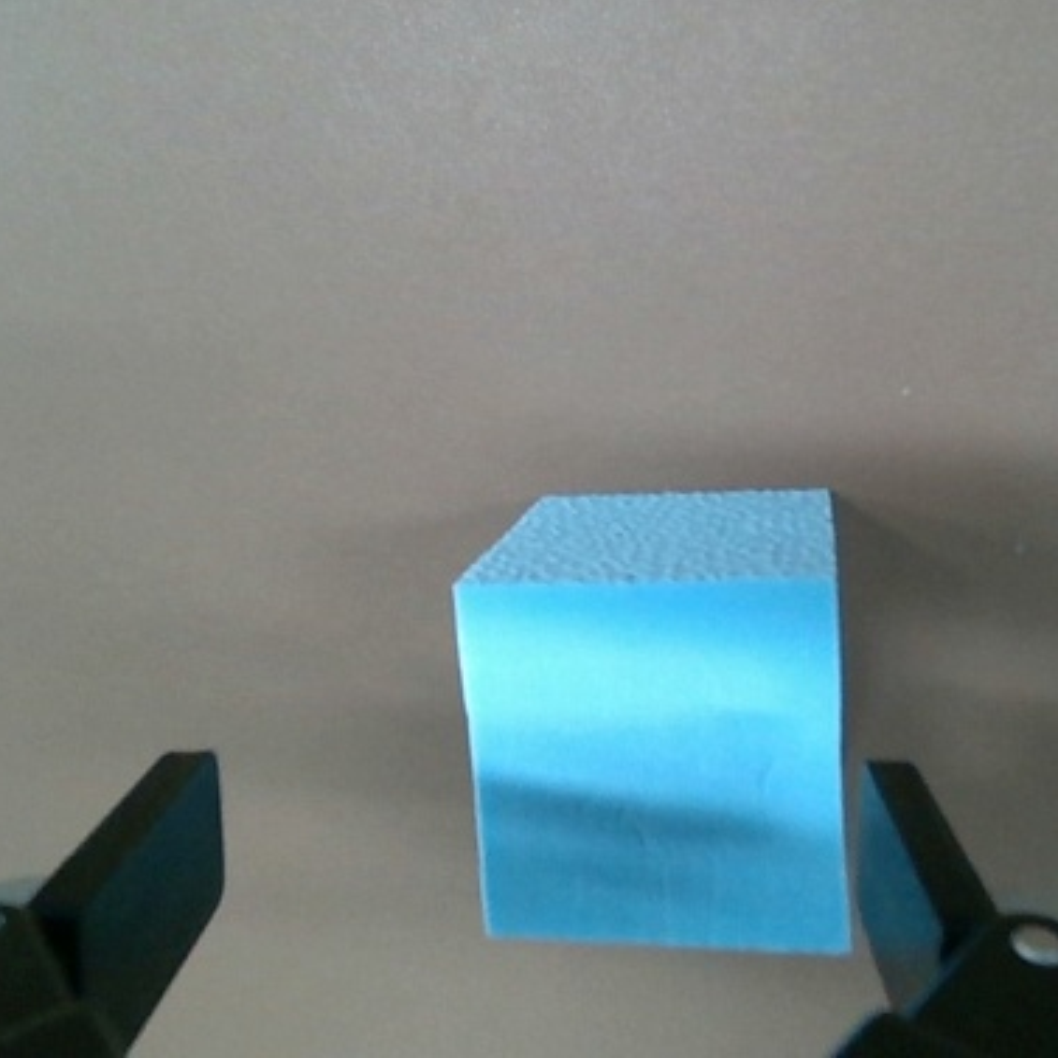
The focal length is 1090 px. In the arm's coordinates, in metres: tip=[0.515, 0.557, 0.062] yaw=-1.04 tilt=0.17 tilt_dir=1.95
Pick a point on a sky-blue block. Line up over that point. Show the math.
Sky-blue block: at (649, 638)
Spot straight below the gripper: (550, 784)
Gap right in the picture ~ 0.016 m
Gap up in the picture ~ 0.025 m
Picture right, in the arm's axes = (cos(yaw), sin(yaw)) = (cos(-1.04), sin(-1.04)) = (0.506, -0.862)
Picture up, in the arm's axes = (-sin(yaw), cos(yaw)) = (0.862, 0.506)
Move = gap right * picture right + gap up * picture up = 0.016 * (0.506, -0.862) + 0.025 * (0.862, 0.506) = (0.030, -0.001) m
Goal = tip + move = (0.515, 0.557) + (0.030, -0.001) = (0.545, 0.556) m
Length of the move = sqrt(0.030**2 + (-0.001)**2) = 0.030 m
Lined up before moving (within 0.02 m)? 0.030 >= 0.02, so no
